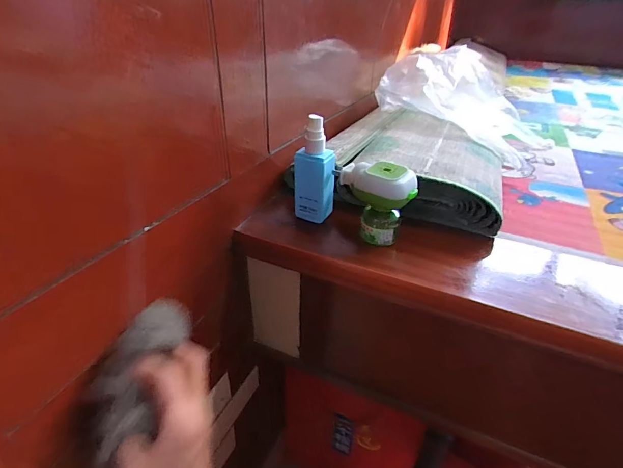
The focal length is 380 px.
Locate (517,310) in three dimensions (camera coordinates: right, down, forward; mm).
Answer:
(187, 69, 342)

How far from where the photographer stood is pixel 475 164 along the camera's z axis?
51.8 centimetres

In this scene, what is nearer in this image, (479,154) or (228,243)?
(228,243)

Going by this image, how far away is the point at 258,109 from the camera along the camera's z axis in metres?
0.423

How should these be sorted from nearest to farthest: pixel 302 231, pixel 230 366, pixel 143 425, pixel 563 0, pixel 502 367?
pixel 143 425, pixel 302 231, pixel 230 366, pixel 502 367, pixel 563 0

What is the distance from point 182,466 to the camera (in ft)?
0.902

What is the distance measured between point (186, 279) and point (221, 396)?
210mm

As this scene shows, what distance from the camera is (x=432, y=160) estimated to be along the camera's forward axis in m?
0.496

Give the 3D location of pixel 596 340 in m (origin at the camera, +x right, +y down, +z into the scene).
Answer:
(0.235, 0.087, 0.310)

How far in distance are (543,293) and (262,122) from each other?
0.344 meters

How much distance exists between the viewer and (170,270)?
14.11 inches

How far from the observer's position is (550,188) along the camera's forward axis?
614mm

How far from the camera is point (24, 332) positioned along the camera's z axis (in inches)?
9.59

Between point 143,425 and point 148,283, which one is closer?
point 143,425

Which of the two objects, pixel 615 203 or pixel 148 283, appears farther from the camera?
pixel 615 203

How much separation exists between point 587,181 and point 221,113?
2.053ft

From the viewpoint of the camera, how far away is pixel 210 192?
382 mm

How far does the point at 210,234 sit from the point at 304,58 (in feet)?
1.641

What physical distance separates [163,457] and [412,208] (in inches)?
13.67

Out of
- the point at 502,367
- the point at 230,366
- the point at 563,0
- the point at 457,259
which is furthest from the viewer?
the point at 563,0

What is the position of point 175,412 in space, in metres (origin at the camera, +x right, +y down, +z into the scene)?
(-0.104, 0.136, 0.289)

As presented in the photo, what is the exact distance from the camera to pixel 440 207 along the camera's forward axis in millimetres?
439

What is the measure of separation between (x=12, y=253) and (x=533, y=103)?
4.078ft
